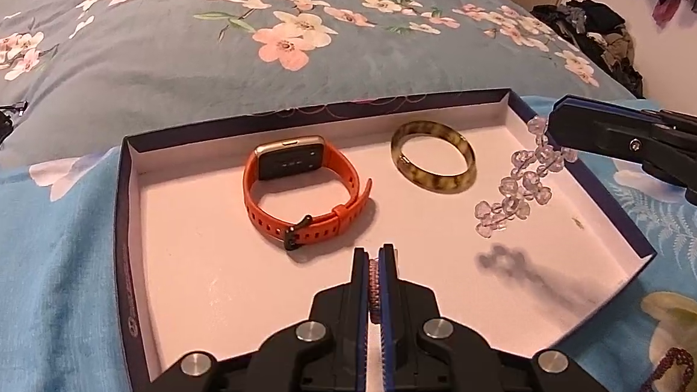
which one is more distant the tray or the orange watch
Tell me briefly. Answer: The orange watch lies farther out.
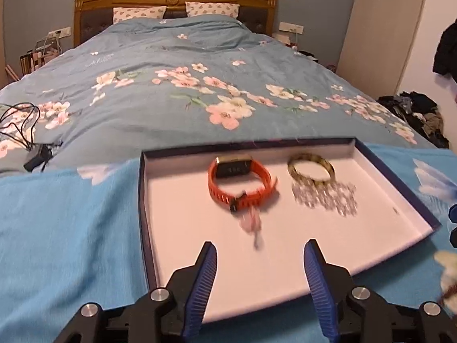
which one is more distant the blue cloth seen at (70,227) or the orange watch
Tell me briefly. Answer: The orange watch lies farther out.
